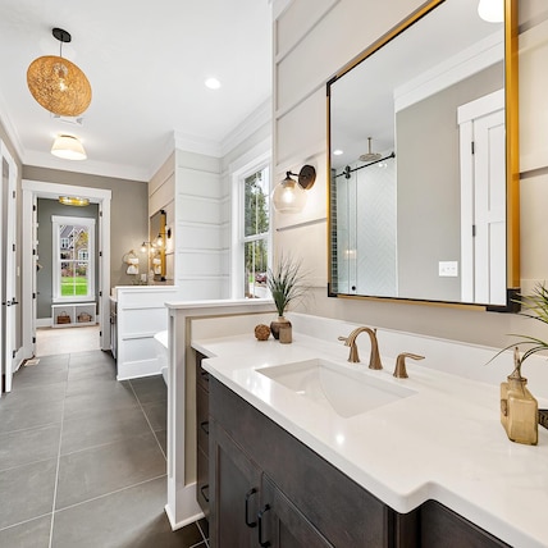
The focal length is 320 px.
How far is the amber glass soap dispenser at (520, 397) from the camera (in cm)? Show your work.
Endpoints: (518, 349), (517, 443)
Actual span ≈ 19.2 cm
Span in pixels = √((518 - 517)² + (443 - 349)²) = 94 px
Distance from the camera = focal length × actual span / span in pixels = 320 × 19.2 / 94 = 65.4 cm
